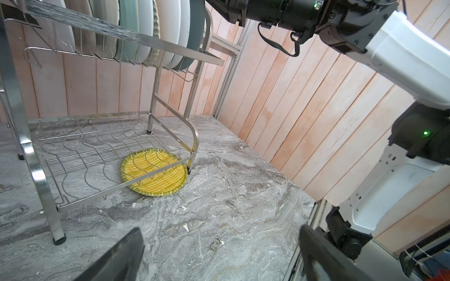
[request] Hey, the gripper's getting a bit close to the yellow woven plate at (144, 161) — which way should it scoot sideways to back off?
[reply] Right.
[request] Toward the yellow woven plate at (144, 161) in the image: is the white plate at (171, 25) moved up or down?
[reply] Down.
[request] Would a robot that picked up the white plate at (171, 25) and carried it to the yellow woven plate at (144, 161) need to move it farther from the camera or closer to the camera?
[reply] Farther.
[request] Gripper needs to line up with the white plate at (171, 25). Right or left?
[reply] Left.
